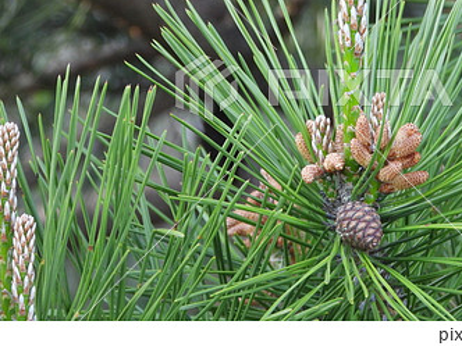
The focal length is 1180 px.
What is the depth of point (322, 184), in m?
0.54
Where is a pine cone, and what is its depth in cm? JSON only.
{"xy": [359, 225], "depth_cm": 50.7}
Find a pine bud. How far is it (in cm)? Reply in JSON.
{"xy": [24, 267], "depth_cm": 46.7}
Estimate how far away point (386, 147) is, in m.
0.52
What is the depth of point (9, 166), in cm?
46.3
